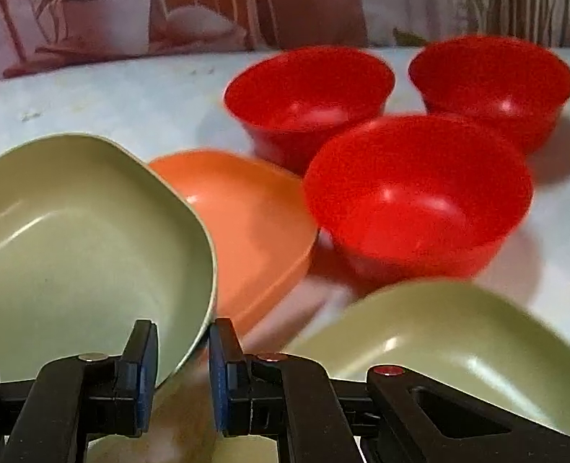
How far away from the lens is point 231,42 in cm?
65.3

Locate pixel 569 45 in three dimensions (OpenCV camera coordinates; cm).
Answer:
(32.1, -19.4, 50.7)

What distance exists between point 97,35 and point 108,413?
27.97 inches

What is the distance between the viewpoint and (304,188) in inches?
10.94

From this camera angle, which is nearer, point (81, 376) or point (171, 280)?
point (81, 376)

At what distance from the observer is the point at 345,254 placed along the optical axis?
0.859ft

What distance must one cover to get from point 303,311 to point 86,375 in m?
0.201

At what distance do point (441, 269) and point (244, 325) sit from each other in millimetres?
96

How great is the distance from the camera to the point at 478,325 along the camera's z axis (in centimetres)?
23.4

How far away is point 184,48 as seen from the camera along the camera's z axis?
67.0cm

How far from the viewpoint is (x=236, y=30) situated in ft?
2.098

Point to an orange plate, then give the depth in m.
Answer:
(251, 222), 0.337 m

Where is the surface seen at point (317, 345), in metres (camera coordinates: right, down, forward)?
(0.015, 0.049, 0.232)

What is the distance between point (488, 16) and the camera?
531 mm

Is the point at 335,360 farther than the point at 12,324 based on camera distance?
Yes

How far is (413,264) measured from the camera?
238 mm

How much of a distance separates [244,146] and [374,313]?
0.700ft

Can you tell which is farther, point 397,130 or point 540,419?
point 397,130
